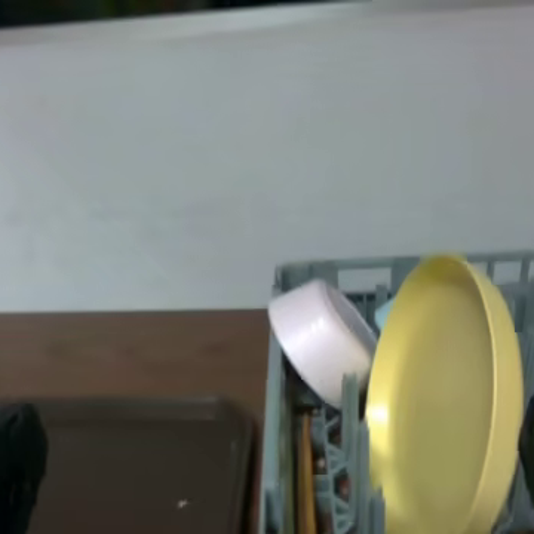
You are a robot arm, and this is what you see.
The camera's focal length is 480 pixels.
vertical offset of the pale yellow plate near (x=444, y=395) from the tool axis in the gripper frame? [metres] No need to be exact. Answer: 0.13 metres down
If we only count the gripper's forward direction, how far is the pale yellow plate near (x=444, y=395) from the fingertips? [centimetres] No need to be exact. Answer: 18 centimetres
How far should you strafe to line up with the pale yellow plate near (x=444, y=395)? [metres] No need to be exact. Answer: 0.11 metres right
